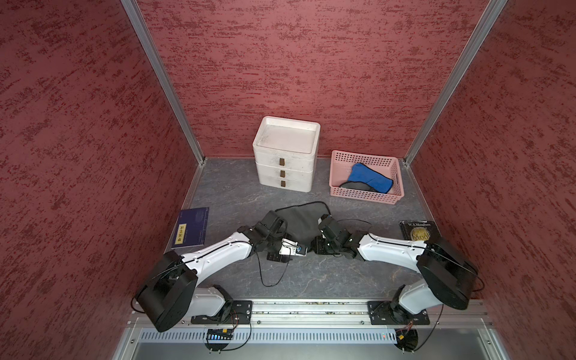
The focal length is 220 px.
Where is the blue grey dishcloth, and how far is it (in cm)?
(361, 177), 114.1 cm
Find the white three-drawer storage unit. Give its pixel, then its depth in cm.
(286, 149), 92.7 cm
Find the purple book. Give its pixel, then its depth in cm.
(191, 231), 93.8 cm
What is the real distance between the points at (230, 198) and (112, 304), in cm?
54.8
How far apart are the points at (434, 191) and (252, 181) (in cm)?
90.1
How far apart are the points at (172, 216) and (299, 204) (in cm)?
58.9
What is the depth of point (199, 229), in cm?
94.8
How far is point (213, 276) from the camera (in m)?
0.837
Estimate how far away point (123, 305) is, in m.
0.713
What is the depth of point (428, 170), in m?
1.106
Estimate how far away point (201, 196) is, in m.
1.073
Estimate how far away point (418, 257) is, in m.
0.475
